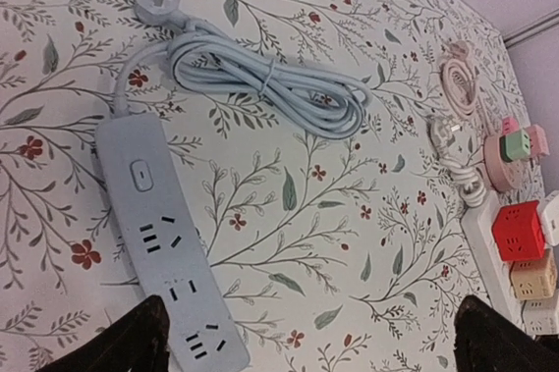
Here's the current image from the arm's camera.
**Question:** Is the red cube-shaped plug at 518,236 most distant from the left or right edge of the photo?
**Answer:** Left

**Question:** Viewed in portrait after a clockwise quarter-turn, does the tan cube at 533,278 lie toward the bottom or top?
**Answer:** Bottom

